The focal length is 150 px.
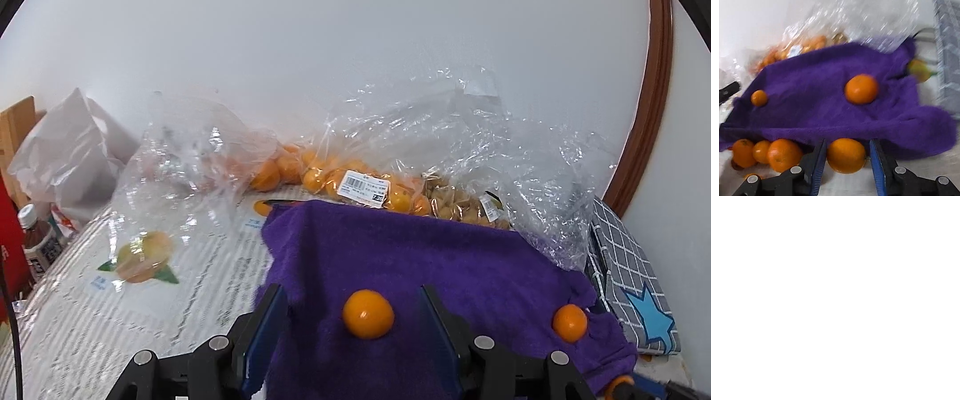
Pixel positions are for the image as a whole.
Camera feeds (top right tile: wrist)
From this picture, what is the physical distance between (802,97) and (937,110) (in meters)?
0.205

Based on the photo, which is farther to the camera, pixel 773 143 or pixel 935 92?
pixel 935 92

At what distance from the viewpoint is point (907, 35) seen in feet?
0.651

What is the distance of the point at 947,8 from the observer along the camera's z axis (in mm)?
207

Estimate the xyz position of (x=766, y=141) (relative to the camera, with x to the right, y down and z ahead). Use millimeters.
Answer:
(-95, 56, 168)

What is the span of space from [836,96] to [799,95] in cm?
7.8

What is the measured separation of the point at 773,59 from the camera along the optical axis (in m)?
0.453

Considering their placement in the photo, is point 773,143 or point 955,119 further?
point 773,143

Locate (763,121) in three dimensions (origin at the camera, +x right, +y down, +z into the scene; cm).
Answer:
(-13.8, 4.1, 23.7)

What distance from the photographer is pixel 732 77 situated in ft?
1.287

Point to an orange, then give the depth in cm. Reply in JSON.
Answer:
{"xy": [847, 155], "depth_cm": 10.8}

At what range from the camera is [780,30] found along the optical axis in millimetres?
466

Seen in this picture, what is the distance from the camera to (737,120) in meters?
0.250

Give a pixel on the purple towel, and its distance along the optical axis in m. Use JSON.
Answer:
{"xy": [810, 114], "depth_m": 0.210}

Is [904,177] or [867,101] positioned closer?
[904,177]

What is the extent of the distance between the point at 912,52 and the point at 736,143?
1.077 feet

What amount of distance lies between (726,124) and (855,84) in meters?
0.255

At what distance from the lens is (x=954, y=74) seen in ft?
0.504

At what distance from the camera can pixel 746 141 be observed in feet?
0.570
